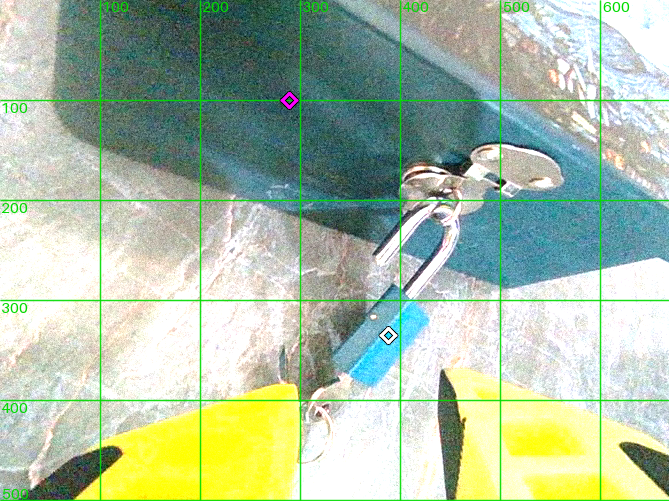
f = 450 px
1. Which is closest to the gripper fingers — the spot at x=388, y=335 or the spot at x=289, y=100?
spot at x=388, y=335
